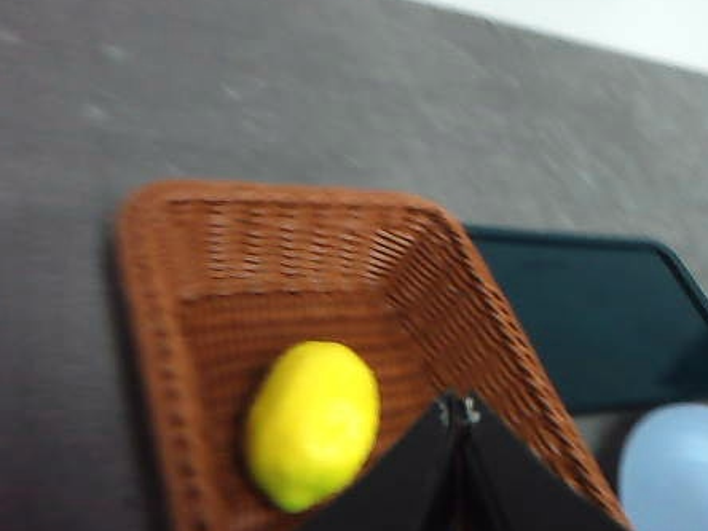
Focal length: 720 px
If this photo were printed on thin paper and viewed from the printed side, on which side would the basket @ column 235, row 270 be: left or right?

Left.

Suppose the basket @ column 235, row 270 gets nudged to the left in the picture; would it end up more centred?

No.

